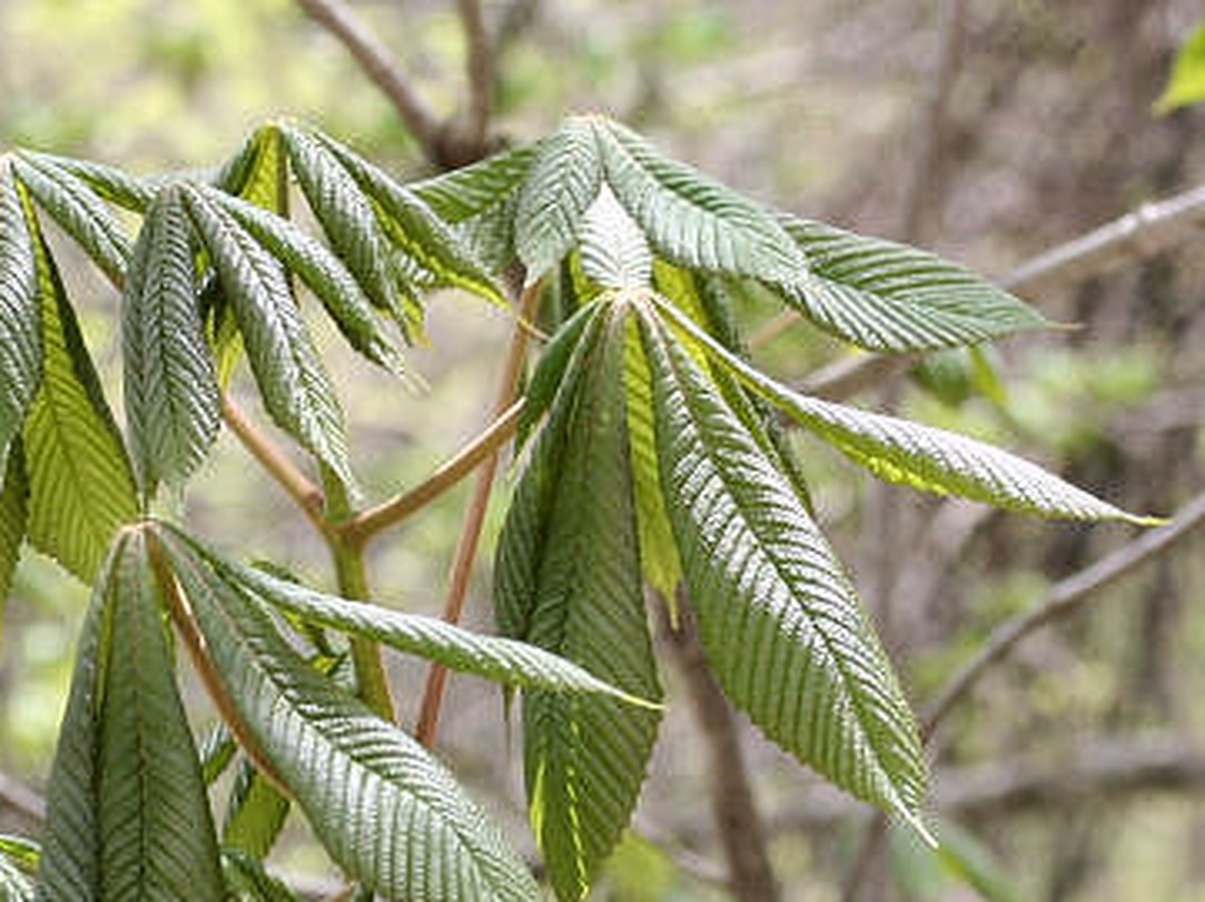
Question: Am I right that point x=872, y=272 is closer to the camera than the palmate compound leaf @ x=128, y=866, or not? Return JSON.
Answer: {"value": false}

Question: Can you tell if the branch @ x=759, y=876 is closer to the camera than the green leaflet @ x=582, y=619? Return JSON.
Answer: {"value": false}

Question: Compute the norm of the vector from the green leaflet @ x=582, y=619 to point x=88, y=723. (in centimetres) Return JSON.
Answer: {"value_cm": 8.5}

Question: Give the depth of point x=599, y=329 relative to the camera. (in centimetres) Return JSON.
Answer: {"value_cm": 53.2}

